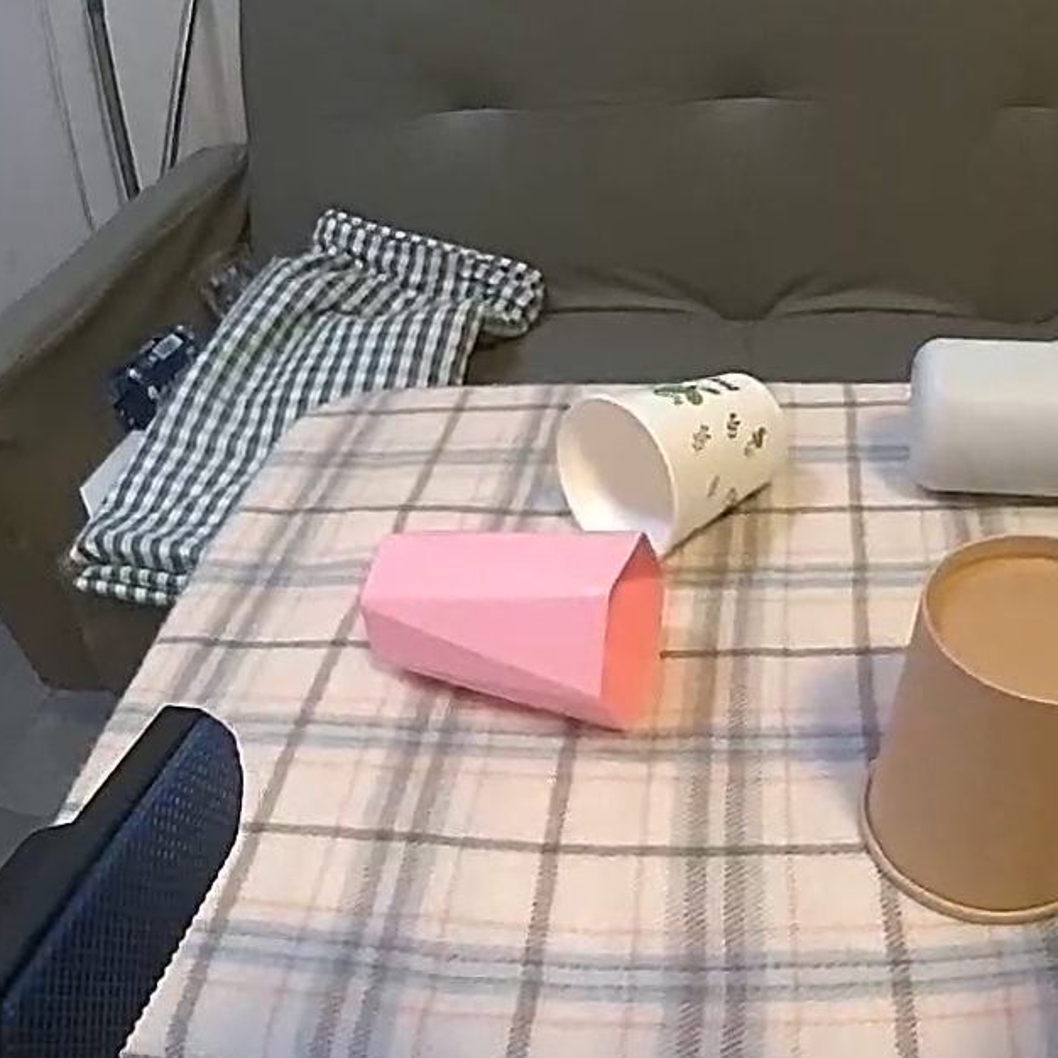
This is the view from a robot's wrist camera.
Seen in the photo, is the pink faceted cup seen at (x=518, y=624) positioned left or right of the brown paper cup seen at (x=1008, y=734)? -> left
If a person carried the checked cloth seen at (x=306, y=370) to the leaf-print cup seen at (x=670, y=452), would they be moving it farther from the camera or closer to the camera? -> closer
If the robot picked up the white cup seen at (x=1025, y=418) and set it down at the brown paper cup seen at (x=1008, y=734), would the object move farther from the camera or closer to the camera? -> closer
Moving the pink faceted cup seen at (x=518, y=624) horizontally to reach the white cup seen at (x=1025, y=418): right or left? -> right
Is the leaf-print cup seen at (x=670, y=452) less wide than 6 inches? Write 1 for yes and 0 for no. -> 1
